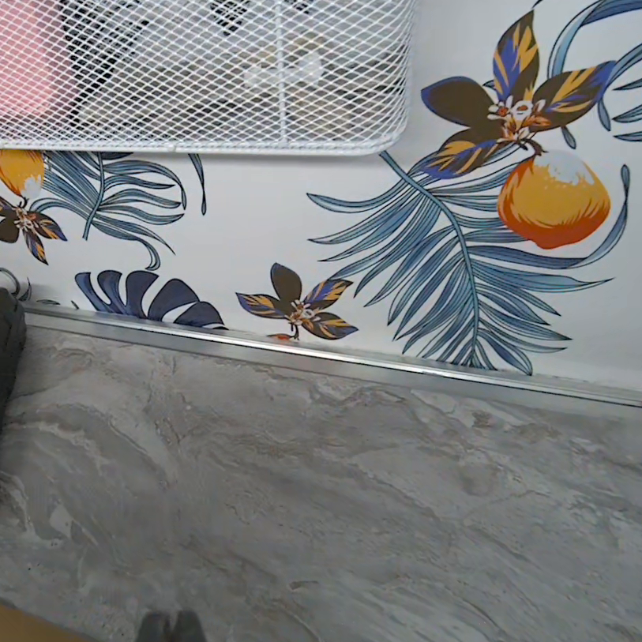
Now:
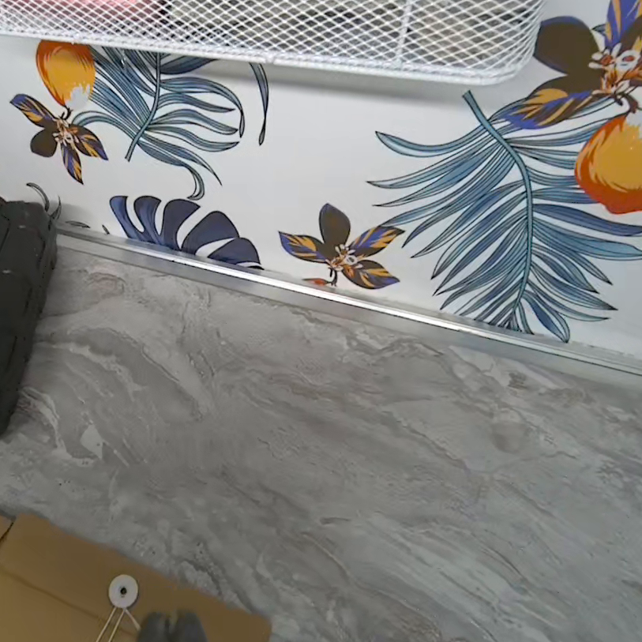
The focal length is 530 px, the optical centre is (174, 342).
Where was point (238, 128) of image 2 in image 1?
[181, 201]
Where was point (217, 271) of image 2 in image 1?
[184, 335]
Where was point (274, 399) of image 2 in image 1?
[240, 460]
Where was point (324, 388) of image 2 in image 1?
[290, 444]
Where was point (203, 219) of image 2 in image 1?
[163, 287]
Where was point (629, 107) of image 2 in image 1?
[534, 150]
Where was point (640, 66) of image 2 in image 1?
[534, 114]
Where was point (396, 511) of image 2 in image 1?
[366, 568]
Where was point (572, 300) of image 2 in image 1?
[526, 334]
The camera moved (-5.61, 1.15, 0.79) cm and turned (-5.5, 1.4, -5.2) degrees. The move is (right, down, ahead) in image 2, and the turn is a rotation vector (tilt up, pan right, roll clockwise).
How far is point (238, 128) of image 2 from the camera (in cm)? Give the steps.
Match in image 1: (181, 201)
Lens distortion: small, but non-square pixels can throw off triangulation
Depth by eye: about 53.8 cm
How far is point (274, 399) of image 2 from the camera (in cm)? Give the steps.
Match in image 1: (240, 460)
Lens distortion: small, but non-square pixels can throw off triangulation
Depth by eye: about 54.1 cm
